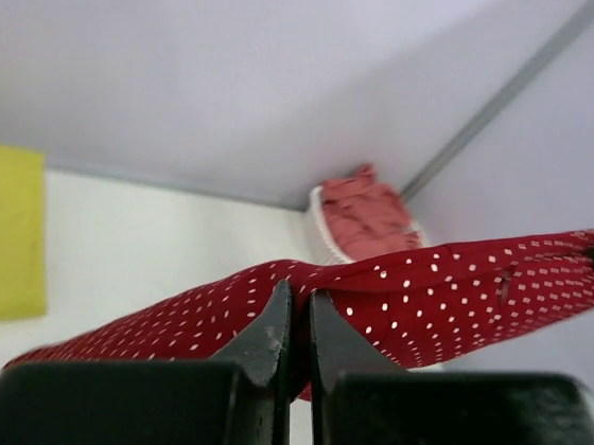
1. How much distance lies between the basket at x=321, y=235 and the surface at x=552, y=214, point to point? Roughly is fine. Answer in a sentence.
It's about 472 millimeters.
2. If you stretched a string from the surface at x=133, y=35 straight to the surface at x=66, y=298, how long would it be? Roughly is fine. Tell me briefly.
Somewhere around 394 millimeters.
3. How far away from the viewer does the surface at x=123, y=280 sit? Roughly is fine. Tell me briefly.
Maybe 662 millimeters.
4. Need the camera-distance difference: the surface at x=526, y=123 minus the surface at x=133, y=35. Roughly is fine. Tell me briefly.
Close to 280 millimeters.
5. Compare the depth of the surface at x=552, y=214 and the surface at x=51, y=101. Which is farther? Answer in a sentence.
The surface at x=552, y=214 lies farther out.
6. What is the Euclidean distance between the surface at x=123, y=280 and the surface at x=526, y=123? Roughly is fine. Tell me briefly.
Estimated: 865 millimeters.
7. If you measured from the camera, would the basket at x=321, y=235 or the surface at x=197, y=37 be closer? Tell me briefly.
Looks like the surface at x=197, y=37.
